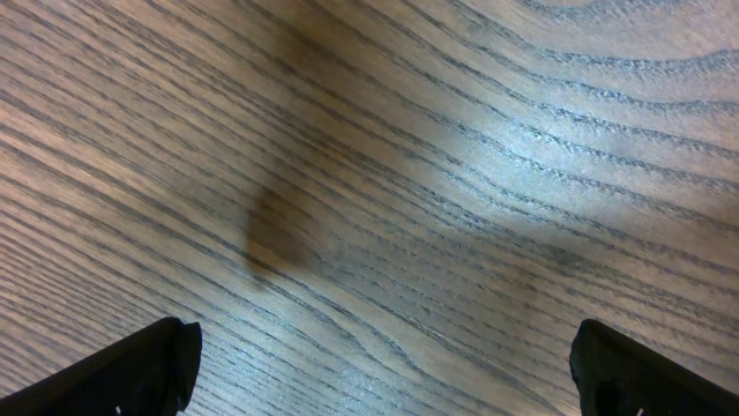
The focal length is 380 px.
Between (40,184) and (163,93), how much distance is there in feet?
0.168

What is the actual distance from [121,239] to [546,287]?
0.447 ft

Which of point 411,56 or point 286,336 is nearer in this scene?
point 411,56

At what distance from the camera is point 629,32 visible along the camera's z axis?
10.1 centimetres

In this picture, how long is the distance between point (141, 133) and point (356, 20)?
72 millimetres

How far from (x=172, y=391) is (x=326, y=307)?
49mm

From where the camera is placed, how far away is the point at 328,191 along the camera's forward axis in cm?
11.4

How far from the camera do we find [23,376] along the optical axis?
133 mm

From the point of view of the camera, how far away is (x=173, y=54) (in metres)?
0.107

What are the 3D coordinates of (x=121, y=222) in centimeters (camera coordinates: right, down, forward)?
(-8.0, 0.4, 11.9)

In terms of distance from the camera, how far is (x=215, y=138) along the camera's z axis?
0.112 meters

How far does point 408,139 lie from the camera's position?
109 millimetres

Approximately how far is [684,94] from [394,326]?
0.353 feet

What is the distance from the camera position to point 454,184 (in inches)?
4.38

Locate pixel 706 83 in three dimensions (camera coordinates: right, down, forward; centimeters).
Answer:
(9.2, -3.5, 10.2)

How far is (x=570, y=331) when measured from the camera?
11.9 centimetres

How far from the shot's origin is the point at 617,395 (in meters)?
0.078

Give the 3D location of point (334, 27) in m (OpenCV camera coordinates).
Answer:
(-0.010, -0.051, 0.104)

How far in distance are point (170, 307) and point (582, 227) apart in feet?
0.440

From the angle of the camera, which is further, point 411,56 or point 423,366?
point 423,366
